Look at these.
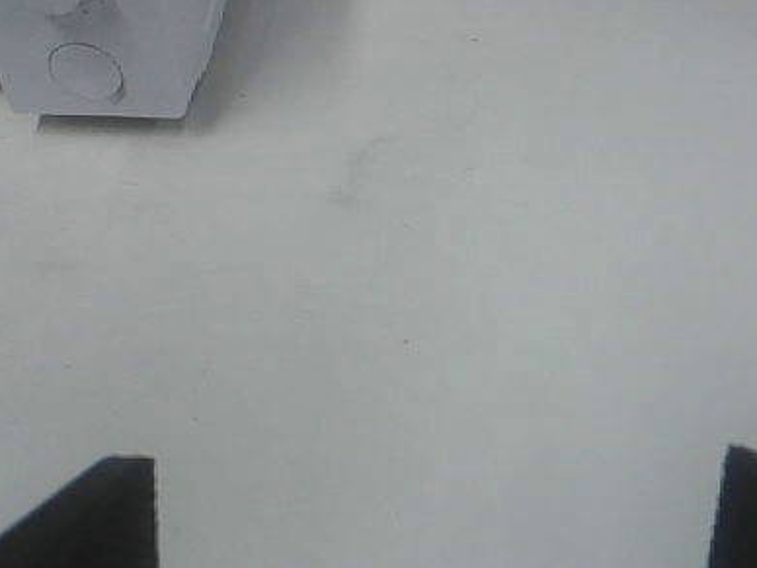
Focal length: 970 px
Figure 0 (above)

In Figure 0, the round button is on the left.
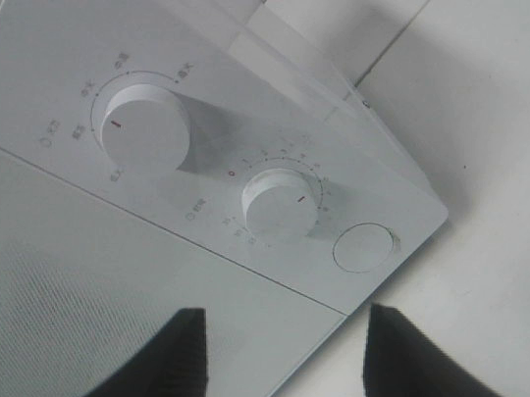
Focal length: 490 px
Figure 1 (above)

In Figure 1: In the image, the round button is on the right.
